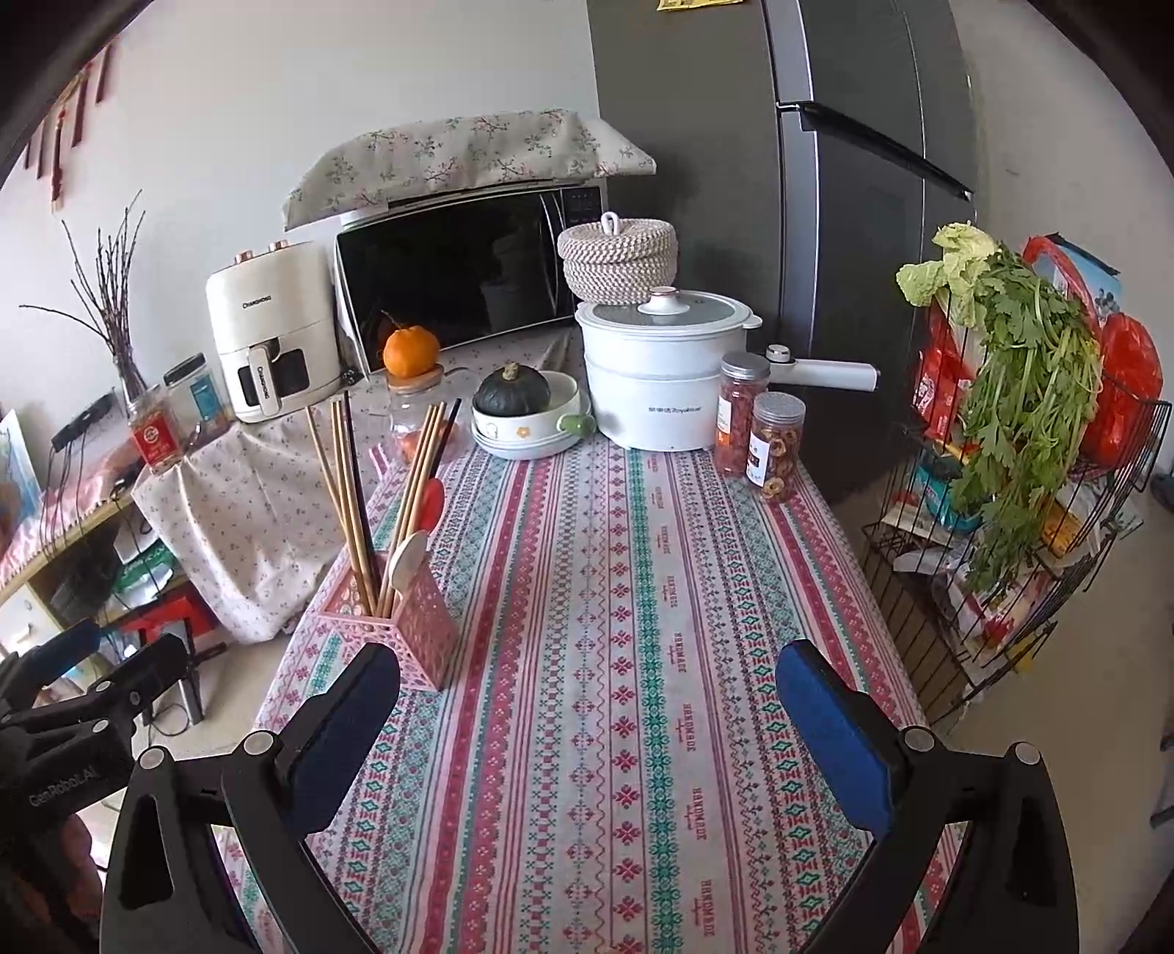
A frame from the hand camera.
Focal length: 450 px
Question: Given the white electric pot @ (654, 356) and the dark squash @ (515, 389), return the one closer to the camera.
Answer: The white electric pot is in front.

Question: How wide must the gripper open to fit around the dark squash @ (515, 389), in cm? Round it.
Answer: Just about 10 centimetres.

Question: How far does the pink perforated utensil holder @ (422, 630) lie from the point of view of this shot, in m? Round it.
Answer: Its depth is about 0.33 metres.

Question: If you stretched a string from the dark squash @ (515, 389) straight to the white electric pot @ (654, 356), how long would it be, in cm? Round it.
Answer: The distance is about 19 centimetres.

